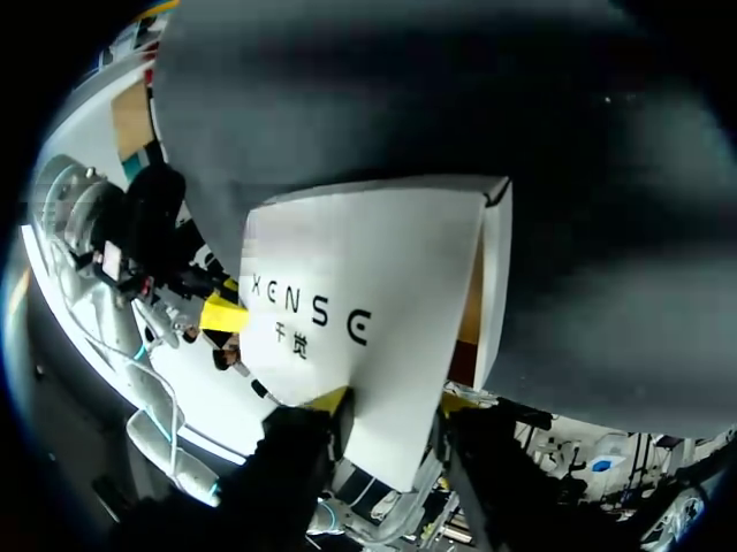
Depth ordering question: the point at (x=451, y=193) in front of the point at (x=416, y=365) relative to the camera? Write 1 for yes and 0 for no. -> 1
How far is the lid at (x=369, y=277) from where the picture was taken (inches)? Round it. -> That's 4 inches.
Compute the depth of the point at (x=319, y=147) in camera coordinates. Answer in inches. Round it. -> That's 6 inches.
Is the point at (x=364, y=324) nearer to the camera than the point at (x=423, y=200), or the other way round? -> The point at (x=423, y=200), I think.
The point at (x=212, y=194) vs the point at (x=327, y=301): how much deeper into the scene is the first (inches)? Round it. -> My estimate is 7 inches.
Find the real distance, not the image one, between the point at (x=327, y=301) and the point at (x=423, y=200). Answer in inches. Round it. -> That's roughly 3 inches.
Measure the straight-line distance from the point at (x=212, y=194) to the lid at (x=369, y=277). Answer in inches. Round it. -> My estimate is 15 inches.
